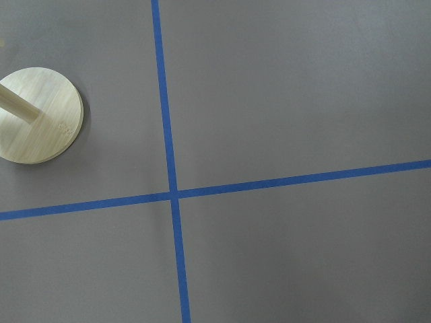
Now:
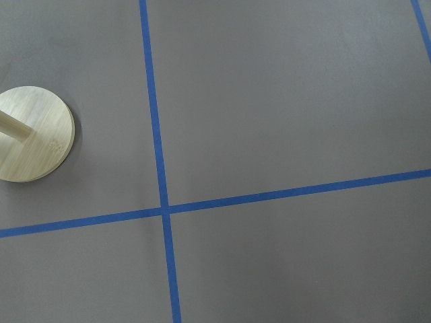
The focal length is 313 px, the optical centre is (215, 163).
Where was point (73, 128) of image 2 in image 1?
[81, 111]
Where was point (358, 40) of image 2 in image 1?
[372, 26]
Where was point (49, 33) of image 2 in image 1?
[58, 15]
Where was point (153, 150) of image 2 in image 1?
[163, 134]
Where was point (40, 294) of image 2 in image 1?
[47, 276]
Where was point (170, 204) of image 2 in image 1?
[178, 188]
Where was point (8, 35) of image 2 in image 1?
[16, 15]
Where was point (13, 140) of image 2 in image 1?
[21, 121]
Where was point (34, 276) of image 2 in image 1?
[41, 259]
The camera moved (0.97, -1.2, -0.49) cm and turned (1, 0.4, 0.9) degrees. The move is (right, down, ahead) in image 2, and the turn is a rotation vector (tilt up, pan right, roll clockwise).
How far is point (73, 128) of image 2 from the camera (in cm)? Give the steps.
Same point in image 1: (81, 111)
Lens distortion: small
With the camera's turn undone = (81, 111) rotated by (-1, -0.4, -0.9) degrees = (78, 119)
Shift in y = 119 − 128 = -9 px, too small to triangulate
Depth by eye ≈ 40.0 cm
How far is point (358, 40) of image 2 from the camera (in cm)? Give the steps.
Same point in image 1: (372, 26)
Lens distortion: small
With the camera's turn undone = (372, 26) rotated by (-1, -0.4, -0.9) degrees = (366, 31)
Shift in y = 31 − 40 = -9 px, too small to triangulate
Depth by eye ≈ 44.3 cm
